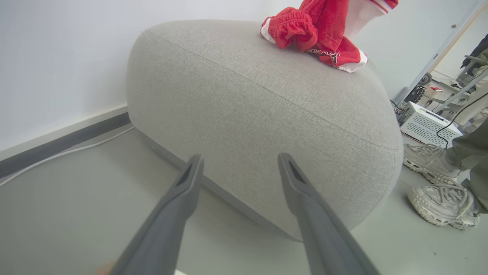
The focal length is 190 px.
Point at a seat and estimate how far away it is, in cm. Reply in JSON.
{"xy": [259, 106], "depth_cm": 27.9}
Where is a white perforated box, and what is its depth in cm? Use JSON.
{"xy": [428, 126], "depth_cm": 105.5}
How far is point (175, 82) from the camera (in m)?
0.322
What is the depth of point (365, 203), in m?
0.271
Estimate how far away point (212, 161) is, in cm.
35.3
